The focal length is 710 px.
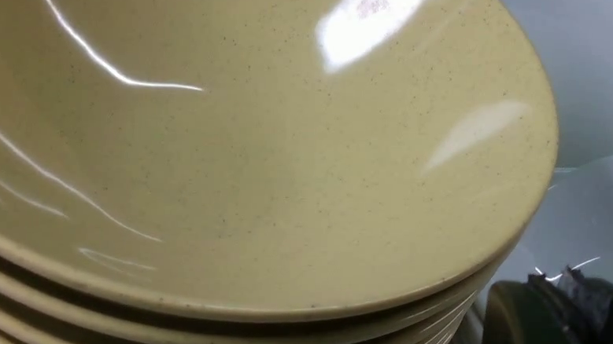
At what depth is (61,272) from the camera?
145 mm

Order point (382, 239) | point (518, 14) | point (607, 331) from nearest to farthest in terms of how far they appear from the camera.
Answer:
1. point (607, 331)
2. point (382, 239)
3. point (518, 14)

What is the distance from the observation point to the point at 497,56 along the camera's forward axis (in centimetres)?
26.3

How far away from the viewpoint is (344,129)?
0.972 ft

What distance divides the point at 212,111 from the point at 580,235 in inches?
6.66

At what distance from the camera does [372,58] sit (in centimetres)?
29.9

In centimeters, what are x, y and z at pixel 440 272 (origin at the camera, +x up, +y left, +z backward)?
(-2.5, -3.3, -18.0)

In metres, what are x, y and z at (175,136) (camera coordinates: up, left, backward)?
(0.015, 0.054, -0.291)

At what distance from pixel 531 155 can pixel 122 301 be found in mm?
138

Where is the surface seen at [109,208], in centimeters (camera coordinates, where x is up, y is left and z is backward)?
(-1.4, 7.3, -26.2)

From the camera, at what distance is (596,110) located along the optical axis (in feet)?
1.445

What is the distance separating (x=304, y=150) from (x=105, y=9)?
10.0cm

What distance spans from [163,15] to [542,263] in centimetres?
19.3

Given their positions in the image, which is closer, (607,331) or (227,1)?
(607,331)

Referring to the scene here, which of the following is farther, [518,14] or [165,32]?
[518,14]

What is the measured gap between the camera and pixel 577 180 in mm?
322

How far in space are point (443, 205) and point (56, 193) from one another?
137 mm

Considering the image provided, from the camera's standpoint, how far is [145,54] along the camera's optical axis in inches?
11.79

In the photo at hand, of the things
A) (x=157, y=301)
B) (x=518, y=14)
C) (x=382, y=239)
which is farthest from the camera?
(x=518, y=14)

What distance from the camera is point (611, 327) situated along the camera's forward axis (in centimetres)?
10.7

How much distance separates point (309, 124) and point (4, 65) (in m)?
0.122

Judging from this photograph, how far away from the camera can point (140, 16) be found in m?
0.296

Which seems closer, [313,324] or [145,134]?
[313,324]
